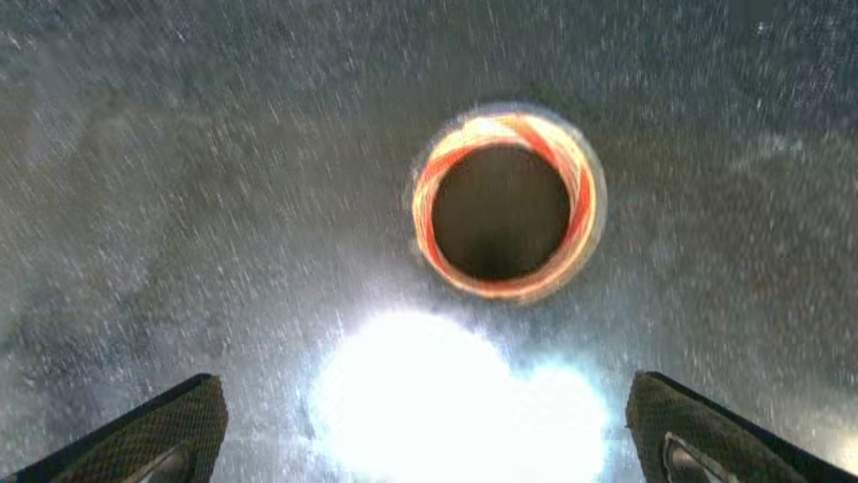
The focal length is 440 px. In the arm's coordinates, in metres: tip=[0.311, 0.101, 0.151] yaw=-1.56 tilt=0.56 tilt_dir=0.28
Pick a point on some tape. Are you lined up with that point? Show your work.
Tape: at (507, 130)
Where the gripper would land: (472, 311)
Gap right in the image ≈ 0.017 m
Gap up in the image ≈ 0.092 m
Image right, in the arm's axes = (cos(yaw), sin(yaw)) = (cos(-1.56), sin(-1.56)) = (0.011, -1.000)
Image up, in the arm's axes = (-sin(yaw), cos(yaw)) = (1.000, 0.011)
Move = gap right × image right + gap up × image up = 0.017 × (0.011, -1.000) + 0.092 × (1.000, 0.011) = (0.092, -0.016) m
New position = tip + move = (0.311, 0.101) + (0.092, -0.016) = (0.403, 0.085) m
Distance to move = √(0.092² + (-0.016)²) = 0.093 m
Lined up (within 0.02 m)? 0.093 ≥ 0.02, so no
